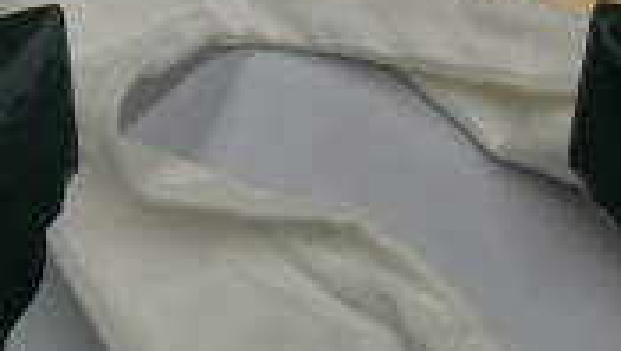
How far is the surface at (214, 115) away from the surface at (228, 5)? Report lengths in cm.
Approx. 5.3 centimeters
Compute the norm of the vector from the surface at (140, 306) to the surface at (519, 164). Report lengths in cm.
Approx. 12.6 centimeters
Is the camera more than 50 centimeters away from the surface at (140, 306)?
Nope
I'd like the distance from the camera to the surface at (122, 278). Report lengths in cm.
Approx. 20.6 centimeters
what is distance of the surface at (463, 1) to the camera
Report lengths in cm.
Approx. 26.1 centimeters
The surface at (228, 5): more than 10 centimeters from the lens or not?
Yep
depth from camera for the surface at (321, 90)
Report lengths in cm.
Approx. 26.2 centimeters
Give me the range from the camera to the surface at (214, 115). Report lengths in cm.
Approx. 24.8 centimeters
